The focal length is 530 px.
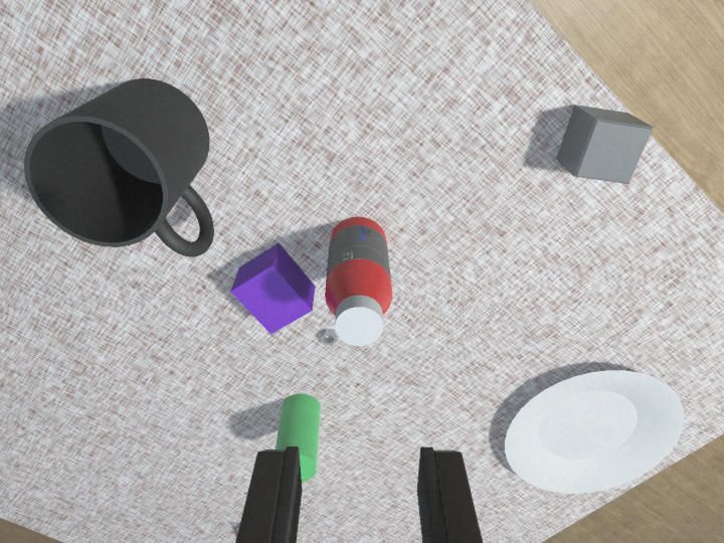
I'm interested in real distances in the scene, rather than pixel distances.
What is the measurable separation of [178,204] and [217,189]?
0.111 ft

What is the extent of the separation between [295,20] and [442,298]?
0.795 feet

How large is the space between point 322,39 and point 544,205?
0.205m

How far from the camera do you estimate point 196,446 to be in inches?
21.25

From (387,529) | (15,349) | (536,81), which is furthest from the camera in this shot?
(387,529)

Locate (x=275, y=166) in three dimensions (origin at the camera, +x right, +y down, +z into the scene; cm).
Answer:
(-6.4, -7.7, 38.8)

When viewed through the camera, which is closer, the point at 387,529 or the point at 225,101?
the point at 225,101

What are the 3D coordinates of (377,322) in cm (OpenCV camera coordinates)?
(1.0, 3.1, 32.3)

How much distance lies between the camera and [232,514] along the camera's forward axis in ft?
1.958

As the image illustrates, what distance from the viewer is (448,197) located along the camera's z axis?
402 mm

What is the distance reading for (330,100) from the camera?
0.364 metres

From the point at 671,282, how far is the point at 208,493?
506 millimetres

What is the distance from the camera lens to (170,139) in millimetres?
308

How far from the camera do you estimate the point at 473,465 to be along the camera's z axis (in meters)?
0.559

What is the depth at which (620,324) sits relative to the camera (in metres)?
0.466

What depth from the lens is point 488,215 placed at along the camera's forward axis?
41.0 centimetres

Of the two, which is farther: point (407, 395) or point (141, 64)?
point (407, 395)

